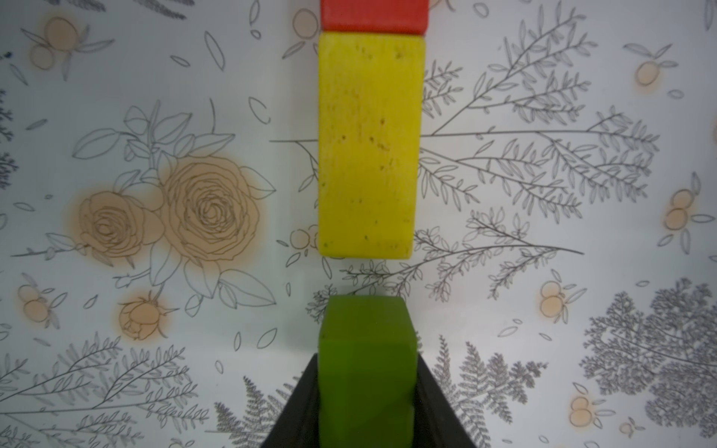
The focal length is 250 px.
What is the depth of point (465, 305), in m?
0.113
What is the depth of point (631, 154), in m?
0.103
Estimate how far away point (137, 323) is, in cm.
11.3
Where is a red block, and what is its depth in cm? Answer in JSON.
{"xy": [374, 15], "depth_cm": 6.8}
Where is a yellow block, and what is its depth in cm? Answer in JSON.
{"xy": [368, 143], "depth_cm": 7.3}
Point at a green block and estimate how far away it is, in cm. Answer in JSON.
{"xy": [367, 341], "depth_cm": 7.4}
